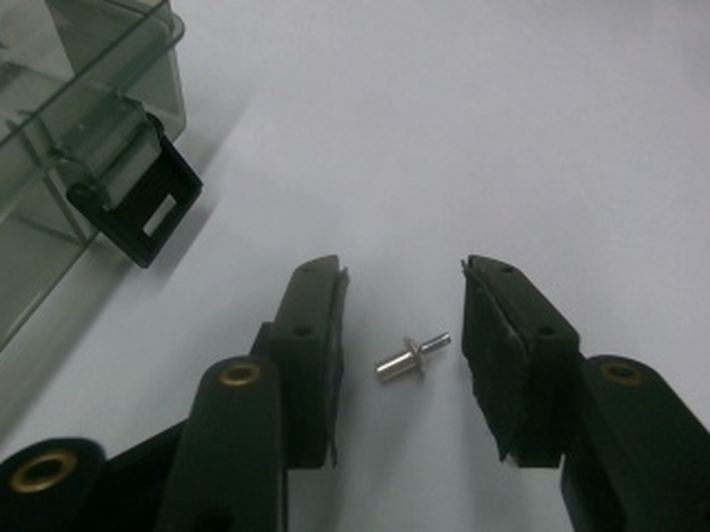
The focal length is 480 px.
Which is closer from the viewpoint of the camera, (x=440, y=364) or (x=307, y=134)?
(x=440, y=364)

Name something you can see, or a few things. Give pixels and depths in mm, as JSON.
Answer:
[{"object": "small silver metal pin", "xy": [411, 357], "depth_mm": 115}, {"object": "black latch", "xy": [136, 205], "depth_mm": 109}]

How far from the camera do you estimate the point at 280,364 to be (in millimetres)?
72

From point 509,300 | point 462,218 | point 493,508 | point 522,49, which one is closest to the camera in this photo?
point 509,300

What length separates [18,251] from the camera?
0.313 ft

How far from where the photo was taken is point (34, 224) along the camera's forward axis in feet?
0.31

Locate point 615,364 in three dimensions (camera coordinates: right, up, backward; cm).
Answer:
(3.8, -1.5, -7.0)

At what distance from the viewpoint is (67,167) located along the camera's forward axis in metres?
0.09

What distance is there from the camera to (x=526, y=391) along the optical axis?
0.07 meters

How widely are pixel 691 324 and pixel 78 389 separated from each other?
0.530ft

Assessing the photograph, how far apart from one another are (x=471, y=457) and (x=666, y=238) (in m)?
0.10

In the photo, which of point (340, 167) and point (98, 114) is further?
point (340, 167)

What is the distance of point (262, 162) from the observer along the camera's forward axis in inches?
5.65

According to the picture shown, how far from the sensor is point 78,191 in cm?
9.7

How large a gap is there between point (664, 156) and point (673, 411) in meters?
0.15

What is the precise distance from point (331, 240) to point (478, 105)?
8.2 cm

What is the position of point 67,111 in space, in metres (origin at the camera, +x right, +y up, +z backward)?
(-0.055, 0.030, -0.092)

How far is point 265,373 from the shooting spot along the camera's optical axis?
0.07 meters
